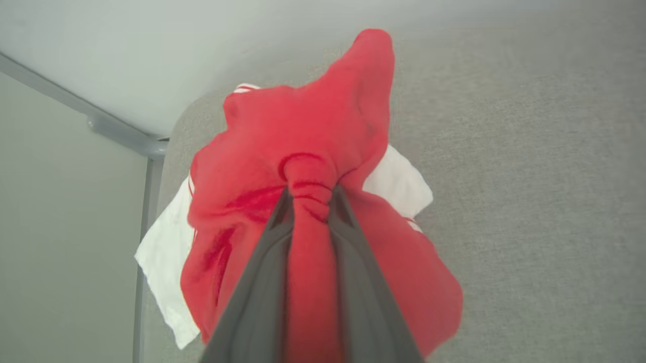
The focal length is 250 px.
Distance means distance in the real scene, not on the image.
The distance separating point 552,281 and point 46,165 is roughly 73.2 cm.
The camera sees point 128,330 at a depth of 56.8 cm.
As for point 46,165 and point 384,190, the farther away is point 46,165.
